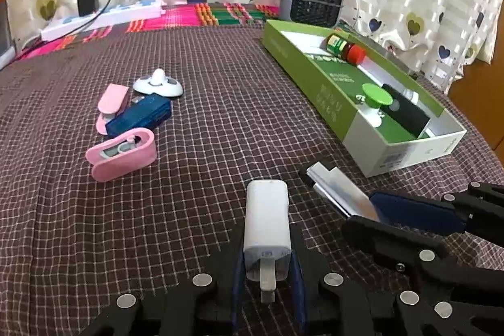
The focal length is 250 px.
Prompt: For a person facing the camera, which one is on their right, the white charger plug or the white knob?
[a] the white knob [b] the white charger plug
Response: a

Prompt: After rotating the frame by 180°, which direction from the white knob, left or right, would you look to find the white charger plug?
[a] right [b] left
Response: b

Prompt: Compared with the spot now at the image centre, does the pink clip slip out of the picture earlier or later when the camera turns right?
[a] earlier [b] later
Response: a

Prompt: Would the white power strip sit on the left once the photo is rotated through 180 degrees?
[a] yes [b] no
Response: b

